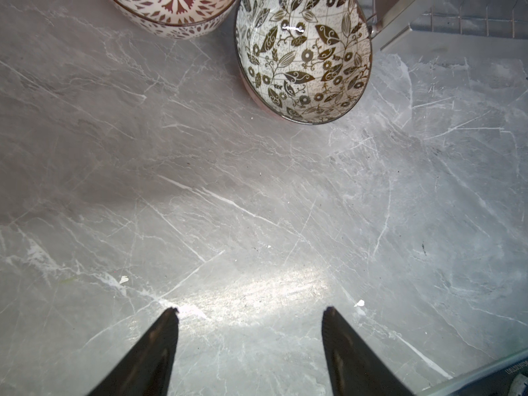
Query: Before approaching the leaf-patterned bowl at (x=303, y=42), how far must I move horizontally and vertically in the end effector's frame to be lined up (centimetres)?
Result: Move the gripper 5 centimetres to the right and 11 centimetres up.
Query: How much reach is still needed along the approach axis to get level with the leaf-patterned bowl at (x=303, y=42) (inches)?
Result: The leaf-patterned bowl at (x=303, y=42): 8 inches.
